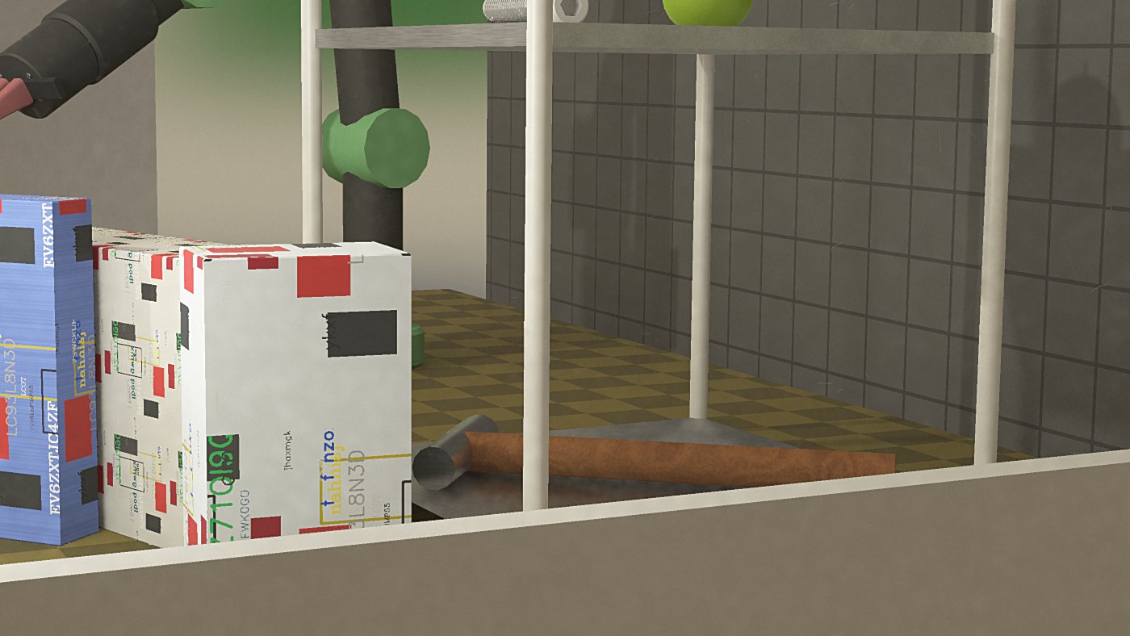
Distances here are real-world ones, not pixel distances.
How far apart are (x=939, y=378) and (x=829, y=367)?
15.6cm

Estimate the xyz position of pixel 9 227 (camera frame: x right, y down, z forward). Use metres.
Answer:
(-0.303, -0.050, 1.024)

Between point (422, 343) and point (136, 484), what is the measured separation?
2.074ft

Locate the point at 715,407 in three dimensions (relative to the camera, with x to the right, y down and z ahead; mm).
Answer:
(119, 71, 1487)

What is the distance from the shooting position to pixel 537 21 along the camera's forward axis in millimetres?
924

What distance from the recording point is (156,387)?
40.29 inches

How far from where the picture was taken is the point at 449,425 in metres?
1.398

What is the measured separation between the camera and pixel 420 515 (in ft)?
3.579

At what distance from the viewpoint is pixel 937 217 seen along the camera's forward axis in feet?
4.863

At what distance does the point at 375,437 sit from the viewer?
92.4 cm

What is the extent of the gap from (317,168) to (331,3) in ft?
1.466

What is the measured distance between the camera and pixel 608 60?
6.472 ft

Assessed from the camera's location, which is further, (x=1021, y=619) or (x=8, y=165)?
(x=8, y=165)

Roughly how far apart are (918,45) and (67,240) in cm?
48.2

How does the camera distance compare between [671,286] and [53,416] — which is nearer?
[53,416]

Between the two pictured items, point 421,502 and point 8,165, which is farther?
point 8,165

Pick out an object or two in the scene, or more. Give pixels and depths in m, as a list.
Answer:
- box [295,389]: 0.906 m

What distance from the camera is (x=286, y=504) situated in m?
0.911
